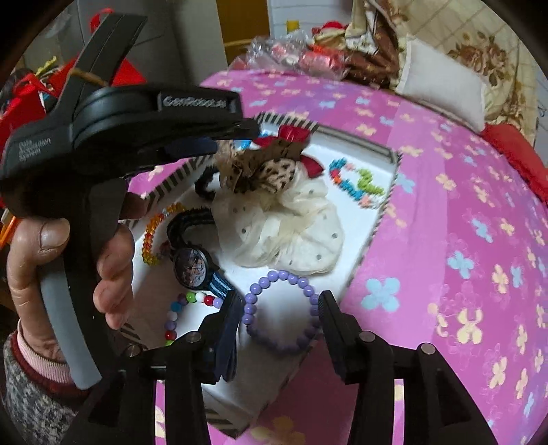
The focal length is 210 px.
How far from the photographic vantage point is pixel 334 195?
0.231 meters

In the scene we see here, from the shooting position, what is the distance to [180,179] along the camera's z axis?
24.1cm

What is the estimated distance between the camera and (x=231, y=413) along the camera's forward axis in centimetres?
12.3

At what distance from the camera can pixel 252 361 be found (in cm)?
14.6

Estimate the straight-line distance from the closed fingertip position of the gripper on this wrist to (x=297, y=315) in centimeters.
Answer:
4.5

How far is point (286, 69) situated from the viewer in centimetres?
59.7

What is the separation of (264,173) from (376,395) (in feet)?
0.612

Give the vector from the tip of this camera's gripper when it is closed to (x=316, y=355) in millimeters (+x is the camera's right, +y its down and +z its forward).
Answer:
(31, 52, 18)

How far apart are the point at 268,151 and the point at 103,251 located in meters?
0.189

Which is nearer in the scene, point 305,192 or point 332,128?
point 305,192

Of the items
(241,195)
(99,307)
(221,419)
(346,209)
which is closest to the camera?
(99,307)

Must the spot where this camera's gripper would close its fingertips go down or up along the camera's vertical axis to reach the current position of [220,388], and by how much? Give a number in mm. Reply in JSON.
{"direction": "down", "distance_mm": 79}

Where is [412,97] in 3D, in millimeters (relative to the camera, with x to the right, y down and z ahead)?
(517, -551, 530)

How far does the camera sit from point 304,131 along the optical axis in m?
0.272

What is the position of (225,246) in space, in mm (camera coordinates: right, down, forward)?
(-45, 4, 185)

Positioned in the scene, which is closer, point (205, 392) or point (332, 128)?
point (205, 392)

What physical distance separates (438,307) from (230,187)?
0.228 metres

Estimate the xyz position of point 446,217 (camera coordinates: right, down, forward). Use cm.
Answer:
(22.1, -3.3, 20.6)

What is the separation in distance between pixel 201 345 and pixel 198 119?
91 mm

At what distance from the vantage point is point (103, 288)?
3.15 inches

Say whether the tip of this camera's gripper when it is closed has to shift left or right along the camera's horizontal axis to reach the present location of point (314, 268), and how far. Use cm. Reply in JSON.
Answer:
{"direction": "right", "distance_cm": 3.0}

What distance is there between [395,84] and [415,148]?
563mm

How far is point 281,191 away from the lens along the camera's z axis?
7.61 inches

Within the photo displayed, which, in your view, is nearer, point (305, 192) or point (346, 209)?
point (305, 192)

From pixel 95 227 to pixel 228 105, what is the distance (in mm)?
90

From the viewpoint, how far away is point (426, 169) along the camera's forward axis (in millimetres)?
256

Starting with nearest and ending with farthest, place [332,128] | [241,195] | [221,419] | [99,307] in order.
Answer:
[99,307], [221,419], [241,195], [332,128]
